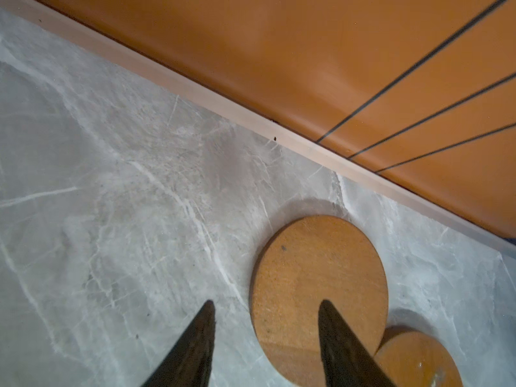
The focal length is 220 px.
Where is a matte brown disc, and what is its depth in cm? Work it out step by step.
Pixel: (319, 261)
Opposite edges: (257, 337), (379, 257)
Apparent size = √((379 − 257)² + (337 − 257)²) = 146 px
Actual size ≈ 10.9 cm
Distance from the camera = focal length × actual size ÷ apparent size = 220 × 10.9 ÷ 146 = 16.4 cm
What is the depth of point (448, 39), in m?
0.10
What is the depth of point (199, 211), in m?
0.15
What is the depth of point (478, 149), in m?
0.16
